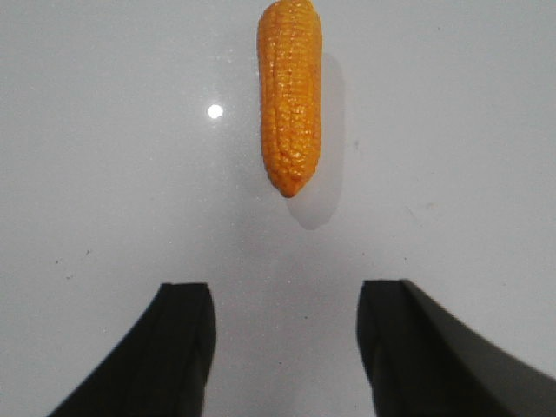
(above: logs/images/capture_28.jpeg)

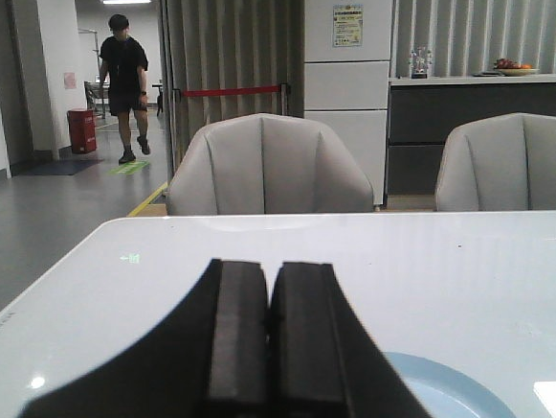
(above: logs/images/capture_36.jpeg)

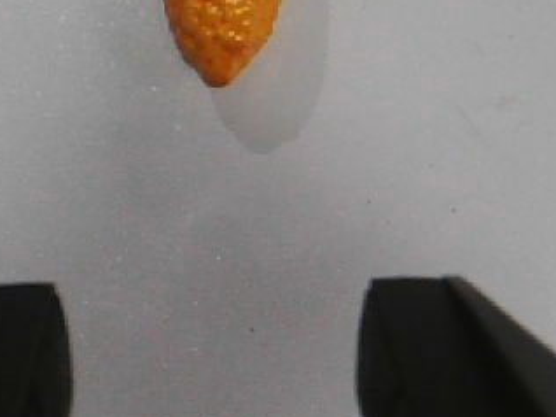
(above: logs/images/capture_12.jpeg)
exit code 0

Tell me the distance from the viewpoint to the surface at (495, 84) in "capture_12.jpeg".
27.5 cm
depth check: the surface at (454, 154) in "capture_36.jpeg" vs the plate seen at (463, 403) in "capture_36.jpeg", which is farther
the surface at (454, 154) in "capture_36.jpeg"
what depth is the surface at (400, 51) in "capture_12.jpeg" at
27.8 cm
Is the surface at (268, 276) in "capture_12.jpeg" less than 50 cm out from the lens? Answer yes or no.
yes
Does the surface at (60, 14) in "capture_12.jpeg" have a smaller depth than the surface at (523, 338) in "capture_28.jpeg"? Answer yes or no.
no
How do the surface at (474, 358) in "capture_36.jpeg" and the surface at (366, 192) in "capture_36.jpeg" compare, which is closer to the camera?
the surface at (474, 358) in "capture_36.jpeg"
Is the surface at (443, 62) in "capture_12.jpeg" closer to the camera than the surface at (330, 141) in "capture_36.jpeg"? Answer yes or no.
yes
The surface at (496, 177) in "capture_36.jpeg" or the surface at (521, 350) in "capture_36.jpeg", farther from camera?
the surface at (496, 177) in "capture_36.jpeg"
